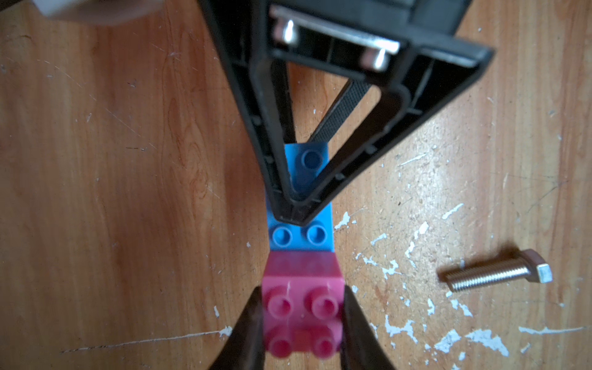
I need to know which is nearer the camera, the pink brick at (x=302, y=314) or the spot at (x=432, y=101). the spot at (x=432, y=101)
Are the camera and the spot at (x=189, y=62) separated by more than 10 cm? True or false? true
Let me know the depth of the spot at (x=416, y=214). 17.2 cm
